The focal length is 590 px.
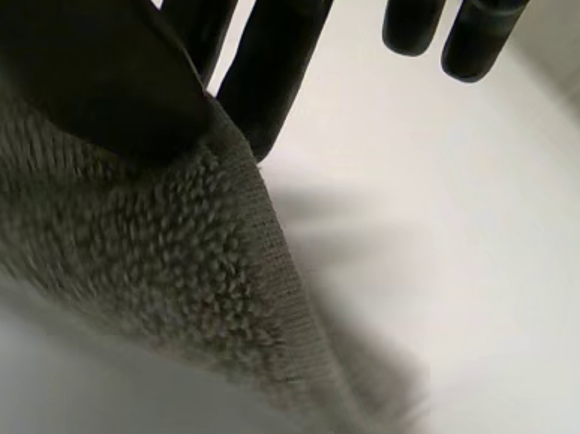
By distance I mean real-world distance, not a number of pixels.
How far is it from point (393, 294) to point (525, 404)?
81 millimetres

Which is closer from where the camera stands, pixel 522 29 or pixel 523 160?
pixel 523 160

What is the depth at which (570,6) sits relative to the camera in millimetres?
612

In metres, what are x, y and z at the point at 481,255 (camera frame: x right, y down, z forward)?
(0.107, 0.021, 0.345)

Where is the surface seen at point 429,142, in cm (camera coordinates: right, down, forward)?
(8.8, -4.7, 38.5)

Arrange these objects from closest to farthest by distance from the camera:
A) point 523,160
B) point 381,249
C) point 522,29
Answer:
point 381,249, point 523,160, point 522,29

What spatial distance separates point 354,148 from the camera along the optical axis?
338 millimetres

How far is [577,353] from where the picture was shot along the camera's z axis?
0.337 metres

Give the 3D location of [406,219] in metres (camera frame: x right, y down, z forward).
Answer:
(0.062, 0.001, 0.327)

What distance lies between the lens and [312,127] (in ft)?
1.080

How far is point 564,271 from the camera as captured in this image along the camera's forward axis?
38.3 cm

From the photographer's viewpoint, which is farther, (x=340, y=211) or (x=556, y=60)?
(x=556, y=60)

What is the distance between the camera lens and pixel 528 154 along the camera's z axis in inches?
18.43

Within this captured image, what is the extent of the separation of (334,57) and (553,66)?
343mm

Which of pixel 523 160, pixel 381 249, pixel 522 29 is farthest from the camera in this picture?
pixel 522 29

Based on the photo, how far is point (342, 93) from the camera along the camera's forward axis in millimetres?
365

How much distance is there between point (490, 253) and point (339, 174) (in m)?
0.105

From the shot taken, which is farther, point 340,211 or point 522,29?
point 522,29

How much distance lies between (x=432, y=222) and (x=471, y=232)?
3.0 cm

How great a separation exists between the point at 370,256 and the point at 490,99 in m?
0.265

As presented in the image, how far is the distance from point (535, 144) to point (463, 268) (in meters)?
0.213

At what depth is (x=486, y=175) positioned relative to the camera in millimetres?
403

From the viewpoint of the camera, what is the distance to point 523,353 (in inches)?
12.28
